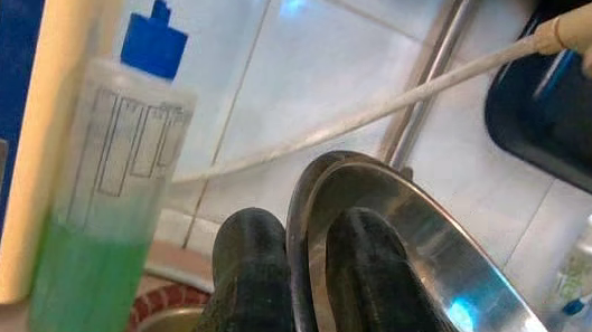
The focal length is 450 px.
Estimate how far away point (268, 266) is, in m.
0.074
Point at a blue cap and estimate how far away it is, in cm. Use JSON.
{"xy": [152, 47], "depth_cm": 22.9}
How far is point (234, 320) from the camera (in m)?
0.063
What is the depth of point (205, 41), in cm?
39.5
